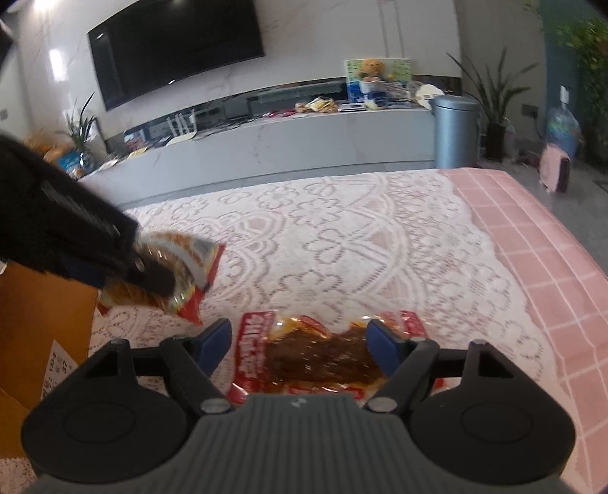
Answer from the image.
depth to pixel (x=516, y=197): 11.6 inches
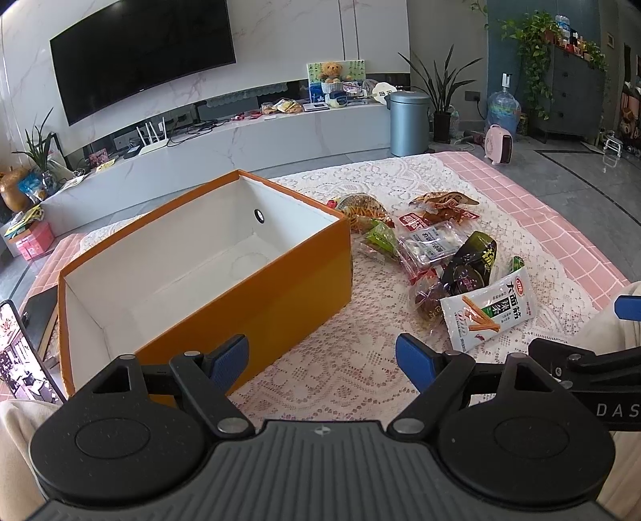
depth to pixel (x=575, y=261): 14.1 inches
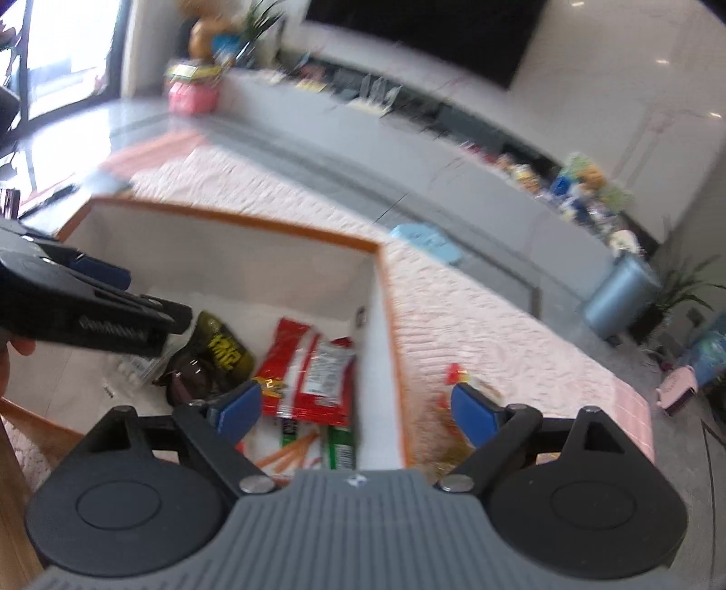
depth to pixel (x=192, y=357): 10.5 inches
